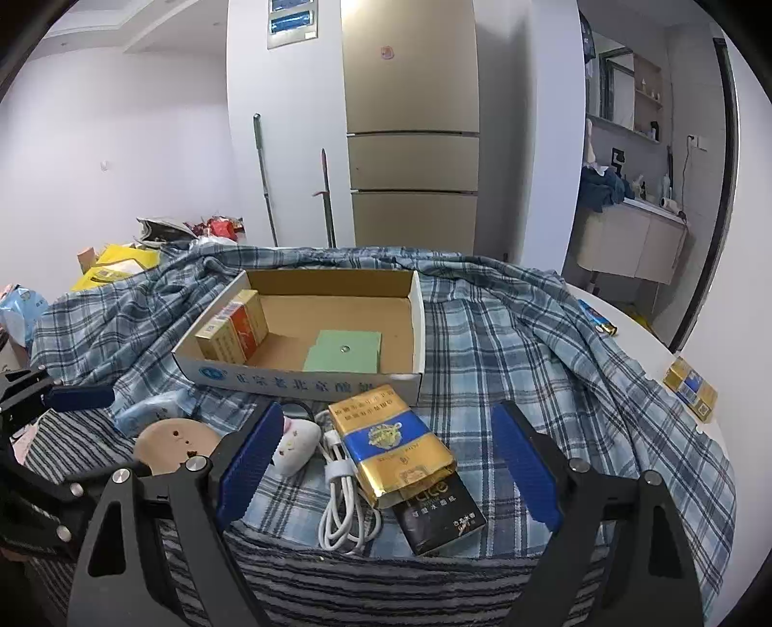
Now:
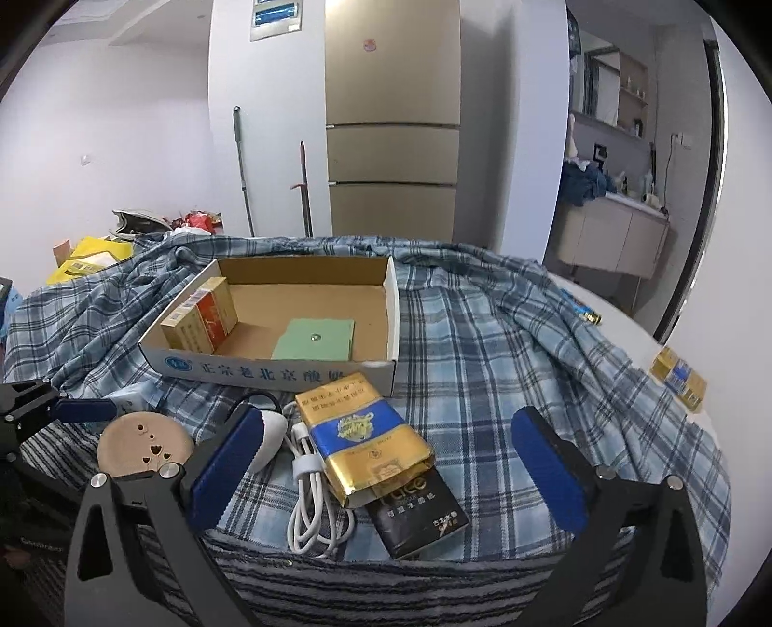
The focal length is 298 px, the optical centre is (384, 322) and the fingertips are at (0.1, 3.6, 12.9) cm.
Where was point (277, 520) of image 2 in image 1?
[309, 520]
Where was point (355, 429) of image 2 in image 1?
[384, 437]
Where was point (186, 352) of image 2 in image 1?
[221, 363]
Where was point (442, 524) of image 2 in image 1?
[461, 524]
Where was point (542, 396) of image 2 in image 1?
[557, 406]
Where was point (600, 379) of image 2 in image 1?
[612, 391]
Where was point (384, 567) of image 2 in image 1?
[407, 562]
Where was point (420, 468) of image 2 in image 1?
[443, 473]
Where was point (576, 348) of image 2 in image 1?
[591, 361]
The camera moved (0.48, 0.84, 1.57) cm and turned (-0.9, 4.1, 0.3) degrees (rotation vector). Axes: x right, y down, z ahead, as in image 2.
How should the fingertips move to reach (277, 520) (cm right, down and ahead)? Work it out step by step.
Match in image 1: (309, 520)
Lens distortion: too large to triangulate
Depth ≈ 14.5 cm
Right of the camera ≈ -6.6 cm
Down from the camera ≈ 12.3 cm
From the fingertips = (right, down, depth) - fingertips = (-6.6, 12.3, 14.5) - (0.1, 3.6, 12.9) = (-6.7, 8.7, 1.6) cm
If I closed now, would that point be between the fingertips? no
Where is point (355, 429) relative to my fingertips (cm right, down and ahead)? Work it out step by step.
Match in image 1: (384, 437)
Lens distortion: small
Without the rotation = (384, 437) rotated by (0.9, -4.1, -0.3) degrees = (363, 432)
Shift in x = 363 - 355 = 8 px, too small to triangulate
Depth ≈ 16.6 cm
Right of the camera ≈ -1.7 cm
Down from the camera ≈ 6.3 cm
From the fingertips = (right, down, depth) - fingertips = (-1.7, 6.3, 16.6) - (0.1, 3.6, 12.9) = (-1.8, 2.7, 3.7) cm
If I closed now, would that point be between the fingertips? no
